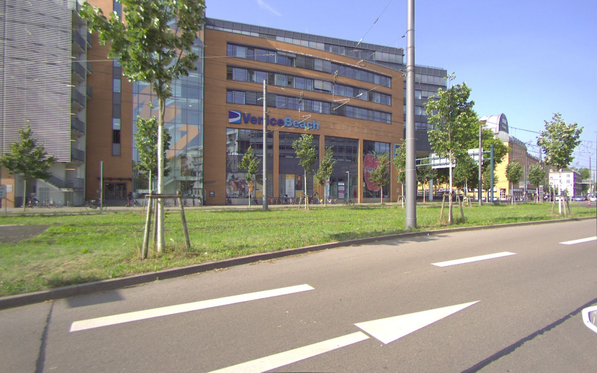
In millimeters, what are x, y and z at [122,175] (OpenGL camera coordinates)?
(-22662, 1665, -38855)

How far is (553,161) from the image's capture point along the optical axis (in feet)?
62.0

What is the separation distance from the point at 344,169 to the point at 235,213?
33893mm

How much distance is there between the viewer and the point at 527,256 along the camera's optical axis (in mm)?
6704

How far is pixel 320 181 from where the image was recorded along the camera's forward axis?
39.2 metres

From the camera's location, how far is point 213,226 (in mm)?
12195

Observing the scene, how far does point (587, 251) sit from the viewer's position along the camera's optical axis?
7.32m

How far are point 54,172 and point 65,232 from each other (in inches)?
1190

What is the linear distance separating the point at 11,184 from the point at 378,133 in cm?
4983

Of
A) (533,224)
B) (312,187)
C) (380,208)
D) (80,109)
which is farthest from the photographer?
(312,187)

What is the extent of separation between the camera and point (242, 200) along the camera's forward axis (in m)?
43.8

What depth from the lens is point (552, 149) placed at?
61.4 ft

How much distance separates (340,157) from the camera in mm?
50441

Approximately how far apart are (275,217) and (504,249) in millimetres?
10884

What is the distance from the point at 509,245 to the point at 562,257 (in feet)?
4.43

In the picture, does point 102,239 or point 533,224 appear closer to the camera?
point 102,239

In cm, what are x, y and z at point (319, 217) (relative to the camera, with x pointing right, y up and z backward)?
(103, -147, -1653)

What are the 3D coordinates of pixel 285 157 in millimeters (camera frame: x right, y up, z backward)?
(-2279, 4591, -46117)

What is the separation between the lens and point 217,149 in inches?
1666

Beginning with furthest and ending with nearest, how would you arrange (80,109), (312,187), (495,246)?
(312,187) > (80,109) > (495,246)

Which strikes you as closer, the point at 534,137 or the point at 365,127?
the point at 534,137

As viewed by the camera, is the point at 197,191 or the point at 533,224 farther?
the point at 197,191

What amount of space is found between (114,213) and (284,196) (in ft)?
93.3
